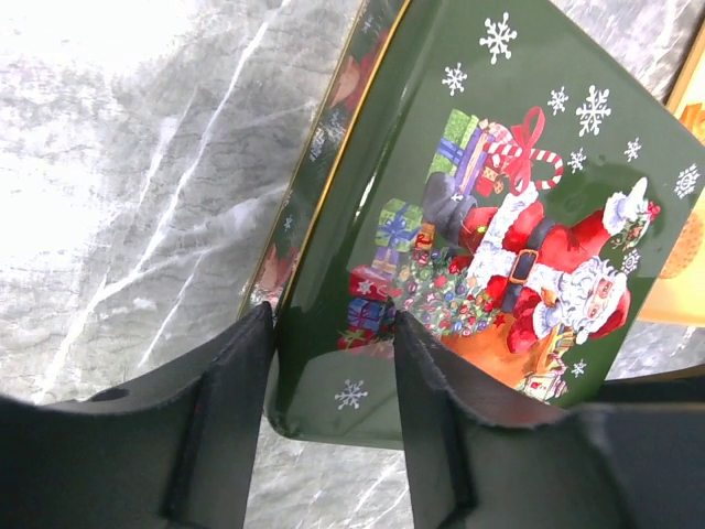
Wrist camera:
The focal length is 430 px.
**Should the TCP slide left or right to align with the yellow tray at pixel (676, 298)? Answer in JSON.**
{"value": "right"}

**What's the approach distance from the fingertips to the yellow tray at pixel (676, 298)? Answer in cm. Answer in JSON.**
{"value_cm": 11.6}

